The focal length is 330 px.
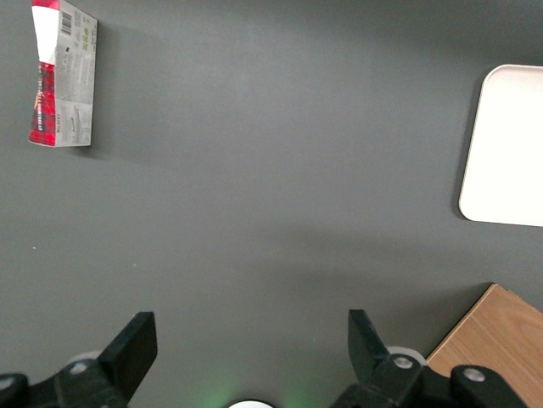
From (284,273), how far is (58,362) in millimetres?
527

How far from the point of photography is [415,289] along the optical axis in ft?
2.079

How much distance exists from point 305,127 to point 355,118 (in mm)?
88

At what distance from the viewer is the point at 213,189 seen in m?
0.607

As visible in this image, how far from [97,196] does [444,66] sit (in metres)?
0.660

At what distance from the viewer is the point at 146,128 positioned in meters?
0.589

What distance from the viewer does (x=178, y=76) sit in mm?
568

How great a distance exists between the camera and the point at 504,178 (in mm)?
584

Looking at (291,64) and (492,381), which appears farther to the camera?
(291,64)

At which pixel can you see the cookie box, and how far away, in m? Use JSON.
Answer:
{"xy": [63, 76], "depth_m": 0.501}

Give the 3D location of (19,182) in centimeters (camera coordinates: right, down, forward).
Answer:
(-48.0, -4.9, 61.8)

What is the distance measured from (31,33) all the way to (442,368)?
942mm

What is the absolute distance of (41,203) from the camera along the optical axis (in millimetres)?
625

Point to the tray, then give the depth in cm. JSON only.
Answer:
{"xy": [509, 144], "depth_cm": 57.1}

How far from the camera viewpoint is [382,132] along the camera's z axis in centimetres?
57.5

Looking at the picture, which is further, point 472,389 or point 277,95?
point 277,95

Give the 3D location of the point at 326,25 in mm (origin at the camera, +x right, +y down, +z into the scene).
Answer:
(87, -303, 543)

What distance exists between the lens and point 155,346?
0.150 meters

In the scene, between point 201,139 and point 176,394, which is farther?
point 176,394
